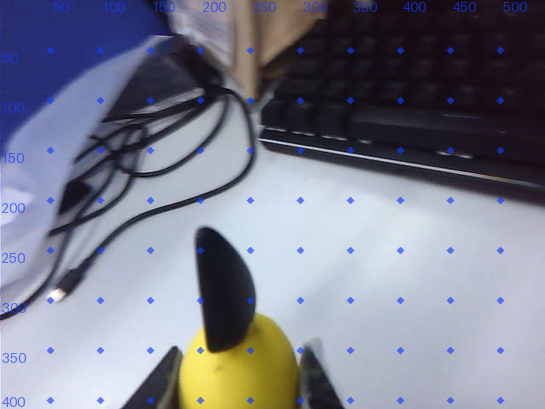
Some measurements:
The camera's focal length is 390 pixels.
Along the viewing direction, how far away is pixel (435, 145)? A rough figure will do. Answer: I'd say 20 centimetres.
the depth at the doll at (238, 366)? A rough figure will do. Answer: The depth is 8 centimetres.
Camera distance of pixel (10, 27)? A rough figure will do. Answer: It's 32 centimetres away.
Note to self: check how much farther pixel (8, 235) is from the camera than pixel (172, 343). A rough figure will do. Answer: 7 centimetres more distance.
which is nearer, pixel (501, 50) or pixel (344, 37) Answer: That would be pixel (501, 50).
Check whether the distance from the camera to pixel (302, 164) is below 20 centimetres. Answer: No.
